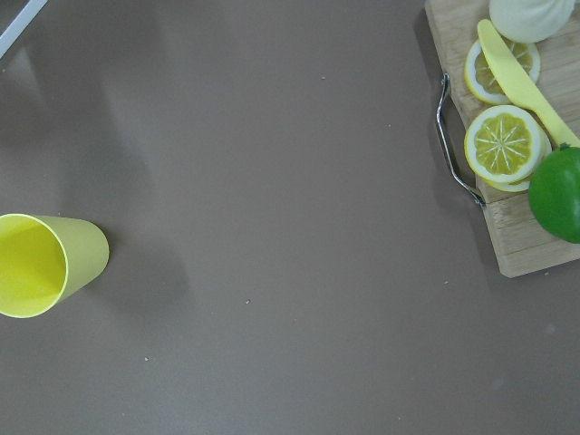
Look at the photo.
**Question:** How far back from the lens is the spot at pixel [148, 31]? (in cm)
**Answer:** Approximately 36.4 cm.

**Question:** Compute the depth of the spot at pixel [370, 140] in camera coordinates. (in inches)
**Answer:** It's about 14.1 in away.

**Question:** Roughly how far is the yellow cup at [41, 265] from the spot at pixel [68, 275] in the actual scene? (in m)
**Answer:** I'd say 0.084 m.

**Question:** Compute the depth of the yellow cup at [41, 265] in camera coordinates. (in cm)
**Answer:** Depth: 36.2 cm.

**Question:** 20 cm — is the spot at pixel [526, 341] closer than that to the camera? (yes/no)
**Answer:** no

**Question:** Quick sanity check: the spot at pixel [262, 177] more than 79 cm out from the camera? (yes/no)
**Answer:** no

